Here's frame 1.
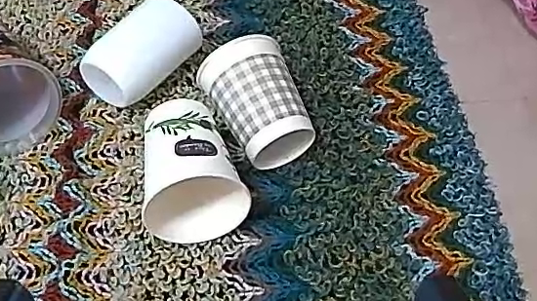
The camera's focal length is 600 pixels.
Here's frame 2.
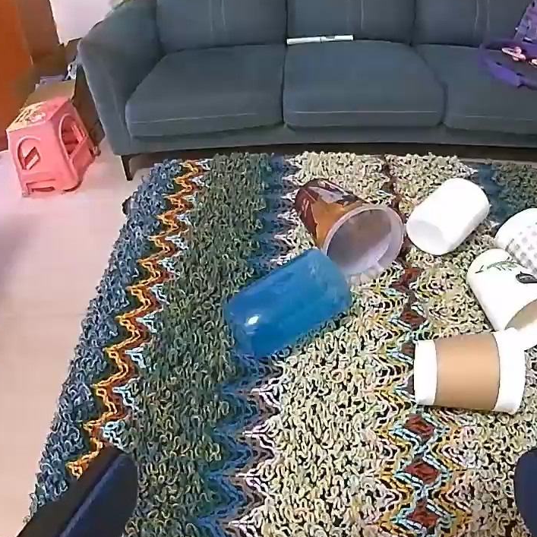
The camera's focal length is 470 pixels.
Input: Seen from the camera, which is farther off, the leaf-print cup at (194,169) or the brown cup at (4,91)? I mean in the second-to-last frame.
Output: brown cup
